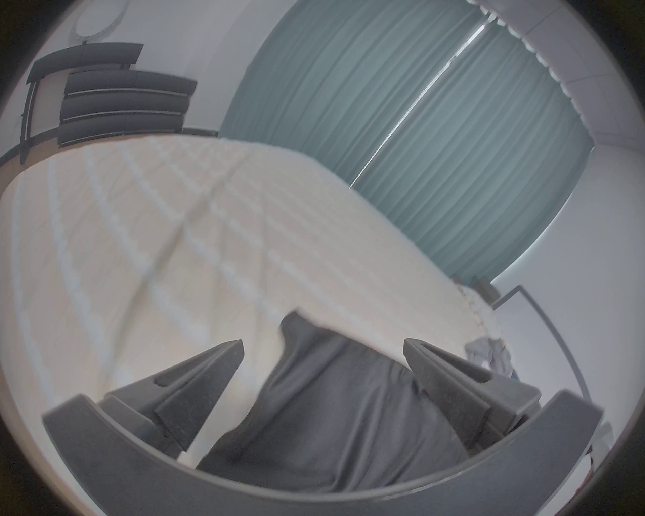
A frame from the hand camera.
**Question:** distance camera the spot at (341, 121)
A) 8.38 m B) 4.43 m C) 2.35 m D) 1.24 m
**Answer:** D) 1.24 m

**Question:** distance camera the spot at (242, 131)
A) 1.49 m B) 0.74 m
**Answer:** A) 1.49 m

**Question:** distance camera the spot at (405, 197)
A) 1.35 m B) 2.37 m
**Answer:** A) 1.35 m

**Question:** distance camera the spot at (244, 266)
A) 0.38 m B) 1.16 m C) 0.67 m D) 0.22 m
**Answer:** D) 0.22 m

**Question:** distance camera the spot at (384, 313)
A) 0.34 m B) 0.19 m
**Answer:** A) 0.34 m

**Question:** distance camera the spot at (346, 157)
A) 0.96 m B) 1.37 m
**Answer:** B) 1.37 m

**Question:** Distance of the spot at (407, 307) from the lens?
A) 0.42 m B) 0.19 m
**Answer:** A) 0.42 m

